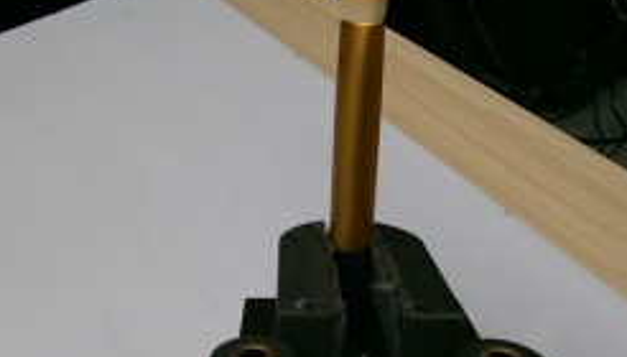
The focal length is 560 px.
Q: the camera and the spot at (x=549, y=271) more than 0.4 meters apart?
A: No
Q: How much more distant than the spot at (x=31, y=238) is the spot at (x=189, y=67)? In m, please. Just the number.
A: 0.110
Q: Quick one: the spot at (x=511, y=261) nearer the lens than the makeup brush near (x=358, y=100)?
A: No
Q: What's the distance to the spot at (x=31, y=348) from the camera position? In m, please. Just the number.
A: 0.256
Q: Need depth of the spot at (x=536, y=3) from the camera. In m, please. Just the number.
A: 1.260
Q: Please determine how far apart the spot at (x=511, y=261) and the makeup brush near (x=358, y=100) are. In m, please. Just the number.
A: 0.218
Q: Quick one: depth of the spot at (x=54, y=141)? In m, please. Just the number.
A: 0.368
